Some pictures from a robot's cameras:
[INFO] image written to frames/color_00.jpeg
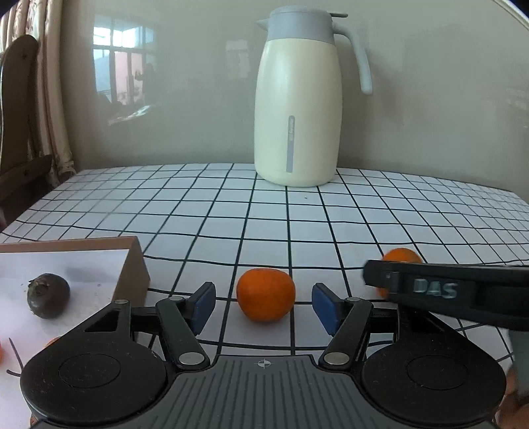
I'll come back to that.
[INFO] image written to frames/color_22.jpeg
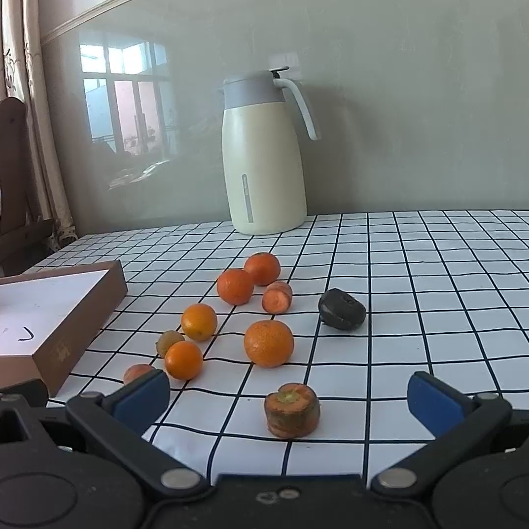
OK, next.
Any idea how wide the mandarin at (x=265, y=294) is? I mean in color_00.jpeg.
Approximately 3.7 cm.

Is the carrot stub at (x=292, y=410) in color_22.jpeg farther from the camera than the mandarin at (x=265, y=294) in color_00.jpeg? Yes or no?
Yes.

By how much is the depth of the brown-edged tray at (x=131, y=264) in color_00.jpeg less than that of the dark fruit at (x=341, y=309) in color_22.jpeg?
16.5 cm.

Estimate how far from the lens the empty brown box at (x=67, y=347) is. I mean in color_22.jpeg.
Approximately 30.4 cm.

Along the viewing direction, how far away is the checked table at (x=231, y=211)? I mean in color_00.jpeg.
Approximately 29.7 cm.

